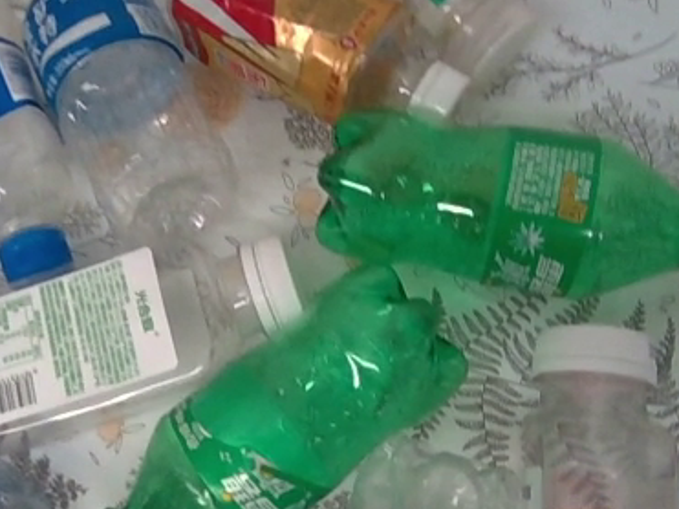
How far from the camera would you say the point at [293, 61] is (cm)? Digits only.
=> 30.1
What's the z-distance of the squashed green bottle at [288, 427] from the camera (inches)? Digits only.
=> 9.7
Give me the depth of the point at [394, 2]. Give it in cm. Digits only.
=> 30.1
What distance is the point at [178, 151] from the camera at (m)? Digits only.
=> 0.286
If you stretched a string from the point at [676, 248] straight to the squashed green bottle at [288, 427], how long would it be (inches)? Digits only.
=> 6.0
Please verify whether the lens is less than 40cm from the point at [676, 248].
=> Yep.
